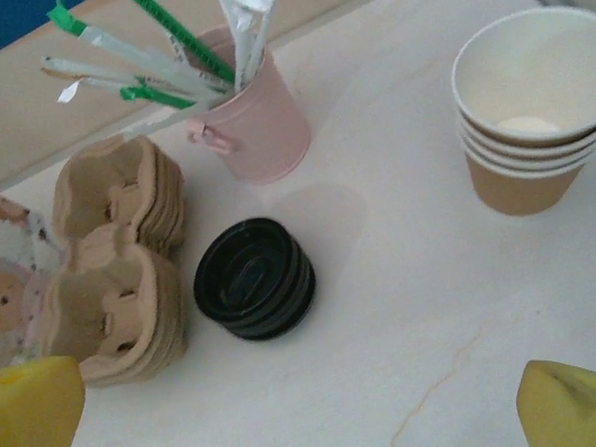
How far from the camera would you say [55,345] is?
0.339m

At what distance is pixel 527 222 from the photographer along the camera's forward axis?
13.11 inches

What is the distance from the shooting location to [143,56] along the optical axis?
29.8 centimetres

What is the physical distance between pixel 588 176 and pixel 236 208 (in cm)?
29.7

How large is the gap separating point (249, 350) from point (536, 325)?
0.713 ft

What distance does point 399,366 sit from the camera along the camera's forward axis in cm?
32.2

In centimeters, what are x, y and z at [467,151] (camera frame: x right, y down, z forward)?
(10.5, -4.5, 27.3)

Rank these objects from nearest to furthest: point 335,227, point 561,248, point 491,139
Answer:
1. point 491,139
2. point 561,248
3. point 335,227

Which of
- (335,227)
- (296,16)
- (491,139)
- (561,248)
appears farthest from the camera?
(296,16)

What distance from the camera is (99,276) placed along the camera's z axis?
0.372 meters

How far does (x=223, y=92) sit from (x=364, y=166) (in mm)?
143

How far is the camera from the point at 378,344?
33.3 cm

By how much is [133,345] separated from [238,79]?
229 millimetres

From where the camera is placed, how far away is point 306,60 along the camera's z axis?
1.591ft

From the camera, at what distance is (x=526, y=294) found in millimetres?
313

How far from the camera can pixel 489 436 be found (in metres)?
0.286

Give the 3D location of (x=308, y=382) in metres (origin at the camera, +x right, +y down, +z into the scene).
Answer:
(0.008, 0.122, 0.339)

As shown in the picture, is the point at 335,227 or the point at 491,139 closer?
the point at 491,139

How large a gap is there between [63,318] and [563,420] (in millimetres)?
361

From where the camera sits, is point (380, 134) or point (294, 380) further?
point (380, 134)

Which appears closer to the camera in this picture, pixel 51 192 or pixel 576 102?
pixel 576 102

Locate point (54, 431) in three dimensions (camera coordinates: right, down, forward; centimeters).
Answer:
(-4.7, 4.1, 8.5)

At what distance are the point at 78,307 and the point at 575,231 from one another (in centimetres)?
39.1
